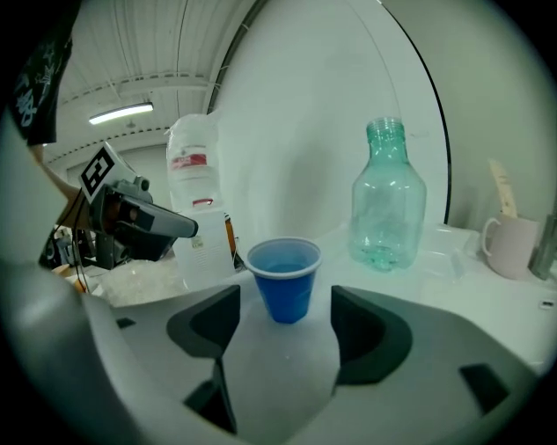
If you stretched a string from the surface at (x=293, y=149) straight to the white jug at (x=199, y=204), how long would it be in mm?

524

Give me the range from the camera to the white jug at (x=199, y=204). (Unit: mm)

618

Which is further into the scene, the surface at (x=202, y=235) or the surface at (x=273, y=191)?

surface at (x=273, y=191)

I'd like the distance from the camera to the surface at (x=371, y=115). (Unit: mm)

241

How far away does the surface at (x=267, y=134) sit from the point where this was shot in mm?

643

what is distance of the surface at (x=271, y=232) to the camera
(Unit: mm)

799

